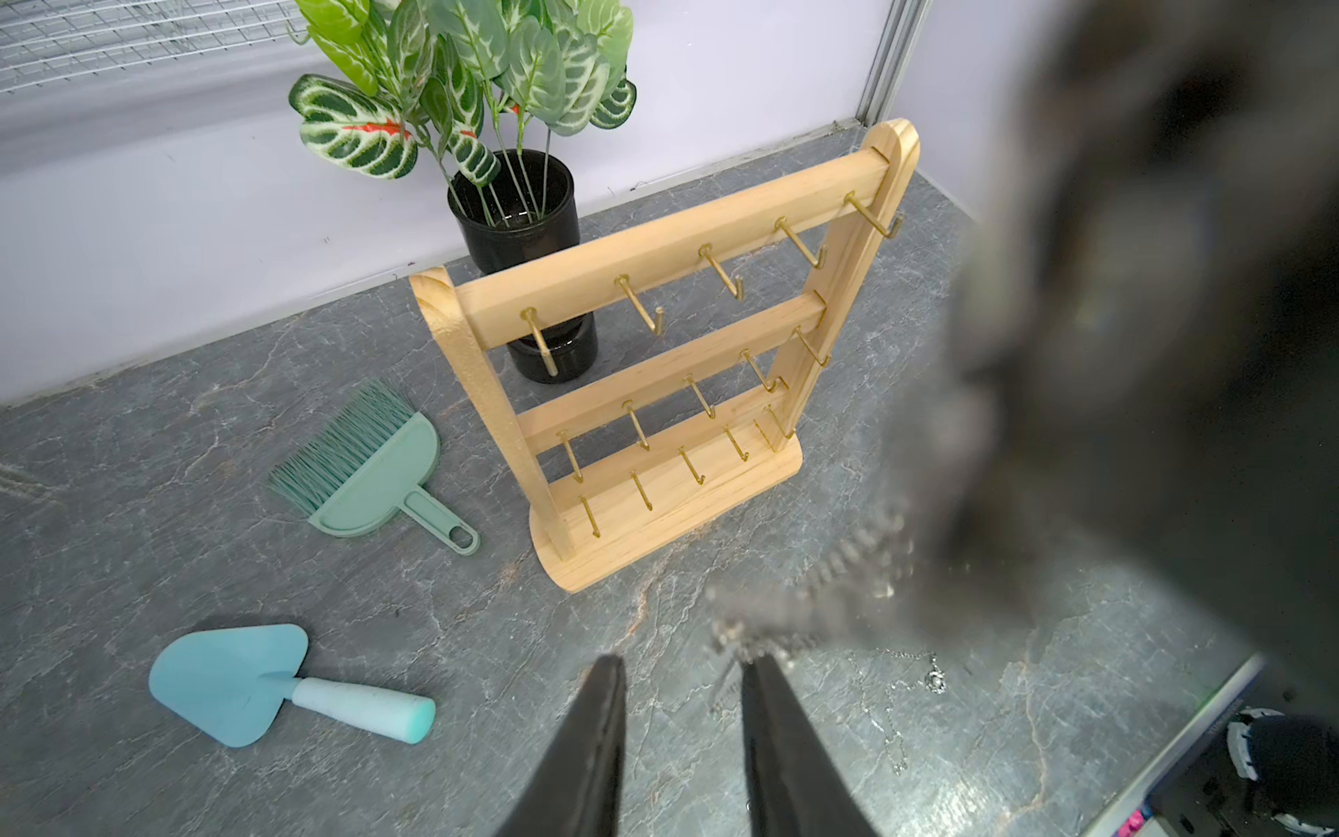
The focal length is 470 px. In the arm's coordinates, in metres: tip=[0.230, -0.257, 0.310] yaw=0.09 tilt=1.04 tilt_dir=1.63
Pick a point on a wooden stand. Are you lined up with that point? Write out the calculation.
Wooden stand: pixel (651, 259)
Spot straight below the gripper: (655, 719)
Error right in the image ≈ -0.008 m
Error up in the image ≈ 0.148 m
Image right, in the arm's axes = (cos(yaw), sin(yaw)) = (cos(0.09), sin(0.09)) = (0.996, 0.090)
Image up, in the arm's axes = (-sin(yaw), cos(yaw)) = (-0.090, 0.996)
Move = error right * image right + error up * image up = -0.008 * (0.996, 0.090) + 0.148 * (-0.090, 0.996) = (-0.021, 0.147) m
Target = tip + move = (0.230, -0.257) + (-0.021, 0.147) = (0.209, -0.110) m
Length of the move = sqrt((-0.021)^2 + 0.147^2) = 0.148 m
Lined up (within 0.02 m)? 0.148 >= 0.02, so no
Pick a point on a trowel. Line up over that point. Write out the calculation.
Trowel: pixel (233, 681)
Spot straight below the gripper: (655, 719)
Error right in the image ≈ -0.305 m
Error up in the image ≈ 0.023 m
Image right, in the arm's axes = (cos(yaw), sin(yaw)) = (cos(0.09), sin(0.09)) = (0.996, 0.090)
Image up, in the arm's axes = (-sin(yaw), cos(yaw)) = (-0.090, 0.996)
Move = error right * image right + error up * image up = -0.305 * (0.996, 0.090) + 0.023 * (-0.090, 0.996) = (-0.306, -0.005) m
Target = tip + move = (0.230, -0.257) + (-0.306, -0.005) = (-0.076, -0.262) m
Length of the move = sqrt((-0.306)^2 + (-0.005)^2) = 0.306 m
Lined up before the move (within 0.02 m)? 0.306 >= 0.02, so no
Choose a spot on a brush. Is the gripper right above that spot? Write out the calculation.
Brush: pixel (378, 470)
Spot straight below the gripper: (655, 719)
Error right in the image ≈ -0.253 m
Error up in the image ≈ 0.179 m
Image right, in the arm's axes = (cos(yaw), sin(yaw)) = (cos(0.09), sin(0.09)) = (0.996, 0.090)
Image up, in the arm's axes = (-sin(yaw), cos(yaw)) = (-0.090, 0.996)
Move = error right * image right + error up * image up = -0.253 * (0.996, 0.090) + 0.179 * (-0.090, 0.996) = (-0.268, 0.156) m
Target = tip + move = (0.230, -0.257) + (-0.268, 0.156) = (-0.038, -0.101) m
Length of the move = sqrt((-0.268)^2 + 0.156^2) = 0.310 m
Lined up (within 0.02 m)? 0.310 >= 0.02, so no
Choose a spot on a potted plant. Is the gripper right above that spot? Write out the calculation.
Potted plant: pixel (513, 211)
Spot straight below the gripper: (655, 719)
Error right in the image ≈ -0.127 m
Error up in the image ≈ 0.333 m
Image right, in the arm's axes = (cos(yaw), sin(yaw)) = (cos(0.09), sin(0.09)) = (0.996, 0.090)
Image up, in the arm's axes = (-sin(yaw), cos(yaw)) = (-0.090, 0.996)
Move = error right * image right + error up * image up = -0.127 * (0.996, 0.090) + 0.333 * (-0.090, 0.996) = (-0.156, 0.320) m
Target = tip + move = (0.230, -0.257) + (-0.156, 0.320) = (0.074, 0.063) m
Length of the move = sqrt((-0.156)^2 + 0.320^2) = 0.356 m
Lined up (within 0.02 m)? 0.356 >= 0.02, so no
